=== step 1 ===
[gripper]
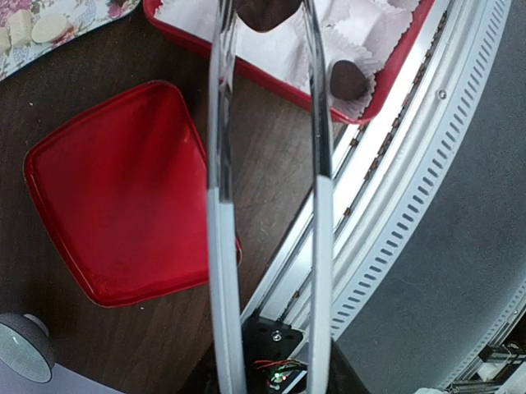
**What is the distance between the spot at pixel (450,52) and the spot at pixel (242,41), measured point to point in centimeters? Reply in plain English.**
Just about 21.3 cm.

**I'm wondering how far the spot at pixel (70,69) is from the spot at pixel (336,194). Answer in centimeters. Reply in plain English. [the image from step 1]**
Around 27.8 cm.

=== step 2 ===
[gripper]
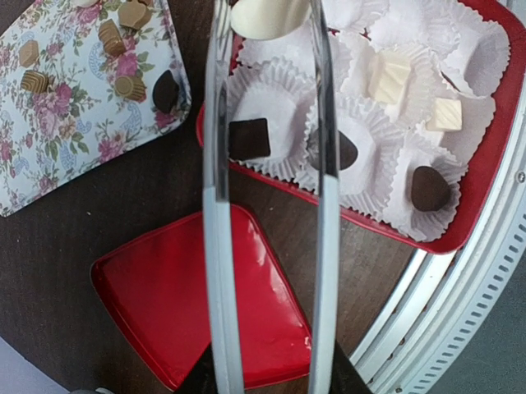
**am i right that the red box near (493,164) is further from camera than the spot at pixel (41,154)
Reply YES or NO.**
NO

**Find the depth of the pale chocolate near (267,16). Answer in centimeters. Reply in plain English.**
Its depth is about 10.7 cm.

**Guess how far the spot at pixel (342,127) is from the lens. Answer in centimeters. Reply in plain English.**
It's about 18.8 cm away.

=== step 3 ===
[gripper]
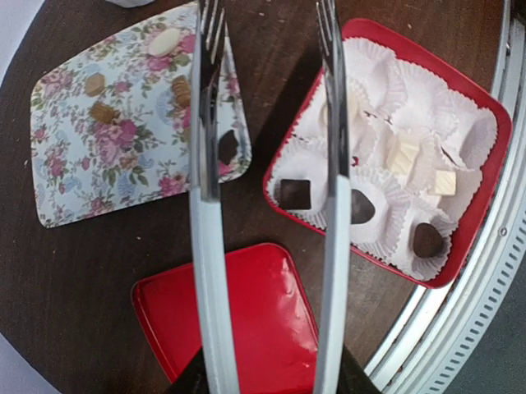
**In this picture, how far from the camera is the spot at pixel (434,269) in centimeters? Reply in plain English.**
Around 22.4 cm.

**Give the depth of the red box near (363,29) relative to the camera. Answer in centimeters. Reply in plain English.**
Depth: 20.3 cm.

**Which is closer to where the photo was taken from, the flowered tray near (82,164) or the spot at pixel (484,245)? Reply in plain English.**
It's the spot at pixel (484,245).

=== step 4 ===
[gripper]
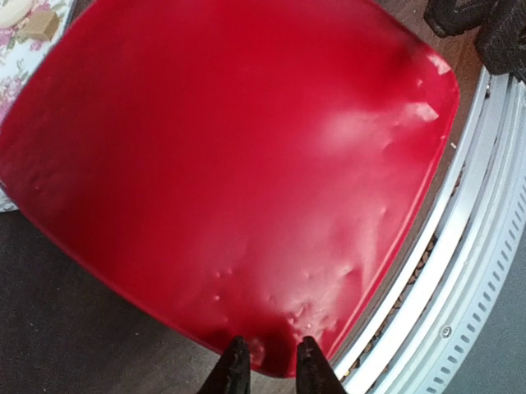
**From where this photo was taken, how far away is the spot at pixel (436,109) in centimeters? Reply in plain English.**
11.5 cm from the camera.

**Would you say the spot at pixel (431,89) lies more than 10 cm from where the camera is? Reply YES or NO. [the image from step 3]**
YES

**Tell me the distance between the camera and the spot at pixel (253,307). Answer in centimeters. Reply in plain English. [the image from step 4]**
Around 9.8 cm.

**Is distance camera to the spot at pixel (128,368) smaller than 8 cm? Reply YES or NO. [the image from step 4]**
NO

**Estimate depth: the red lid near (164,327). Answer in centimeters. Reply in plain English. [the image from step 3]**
Depth: 28.1 cm.

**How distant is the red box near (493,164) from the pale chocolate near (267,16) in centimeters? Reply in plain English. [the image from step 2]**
About 16.2 cm.

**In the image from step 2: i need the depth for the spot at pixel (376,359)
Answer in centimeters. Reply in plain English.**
Its depth is about 23.7 cm.

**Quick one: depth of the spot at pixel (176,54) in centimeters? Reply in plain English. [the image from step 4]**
9.8 cm or so.

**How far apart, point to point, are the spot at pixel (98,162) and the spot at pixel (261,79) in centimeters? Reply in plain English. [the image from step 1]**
roughly 16.3 cm

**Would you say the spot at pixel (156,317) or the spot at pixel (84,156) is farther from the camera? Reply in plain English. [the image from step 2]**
The spot at pixel (156,317), by depth.

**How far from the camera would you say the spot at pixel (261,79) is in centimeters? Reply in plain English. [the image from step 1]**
The depth is 18.3 cm.

